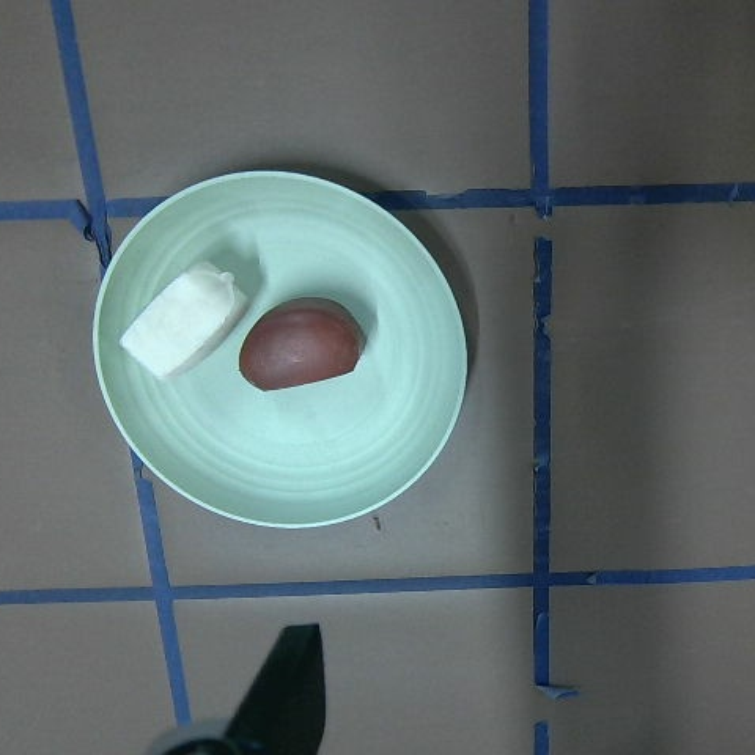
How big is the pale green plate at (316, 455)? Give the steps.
Physical span ≈ 19.8 cm
Edge pixels: (95, 349), (464, 349)
Apparent span = 464 − 95 = 369 px
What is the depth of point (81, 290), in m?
0.41
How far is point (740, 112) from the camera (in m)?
0.39
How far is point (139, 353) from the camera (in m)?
0.37
